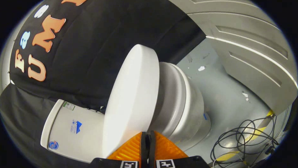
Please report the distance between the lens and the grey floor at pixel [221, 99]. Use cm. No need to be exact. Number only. 48
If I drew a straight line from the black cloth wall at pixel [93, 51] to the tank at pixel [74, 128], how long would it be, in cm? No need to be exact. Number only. 72
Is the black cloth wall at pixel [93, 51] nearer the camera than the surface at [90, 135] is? No
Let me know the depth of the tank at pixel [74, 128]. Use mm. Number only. 367
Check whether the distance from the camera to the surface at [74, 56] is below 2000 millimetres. Yes
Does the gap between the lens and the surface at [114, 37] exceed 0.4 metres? Yes
